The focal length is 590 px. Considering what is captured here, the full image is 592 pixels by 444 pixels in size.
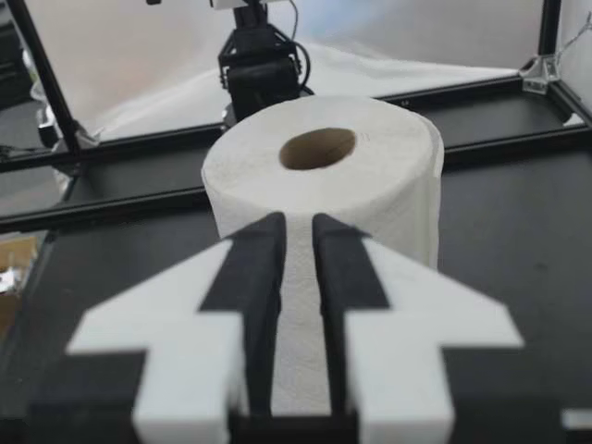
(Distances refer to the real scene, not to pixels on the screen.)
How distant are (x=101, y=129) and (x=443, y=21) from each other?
0.577 metres

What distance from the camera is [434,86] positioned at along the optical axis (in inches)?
38.80

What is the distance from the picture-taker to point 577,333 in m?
0.558

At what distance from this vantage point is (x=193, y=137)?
0.931m

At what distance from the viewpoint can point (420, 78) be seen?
1.006 m

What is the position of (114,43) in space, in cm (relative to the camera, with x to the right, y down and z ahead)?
(-26.3, -27.7, 86.7)

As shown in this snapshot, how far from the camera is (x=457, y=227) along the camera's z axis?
70.2cm

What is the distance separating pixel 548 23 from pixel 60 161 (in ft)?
2.601

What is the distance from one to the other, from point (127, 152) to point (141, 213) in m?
0.174

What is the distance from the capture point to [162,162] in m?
0.904

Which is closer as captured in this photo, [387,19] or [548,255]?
[548,255]

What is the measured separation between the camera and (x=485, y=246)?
26.31 inches

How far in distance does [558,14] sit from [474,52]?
137mm

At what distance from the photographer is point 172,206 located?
80.0cm

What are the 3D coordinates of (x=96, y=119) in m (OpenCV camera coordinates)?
(-0.309, -0.175, 0.928)

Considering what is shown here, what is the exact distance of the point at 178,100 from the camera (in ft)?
3.124

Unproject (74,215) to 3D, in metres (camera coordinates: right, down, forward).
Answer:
(-0.294, -0.021, 0.792)

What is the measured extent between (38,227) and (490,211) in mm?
586

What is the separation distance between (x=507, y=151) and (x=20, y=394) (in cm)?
66.9
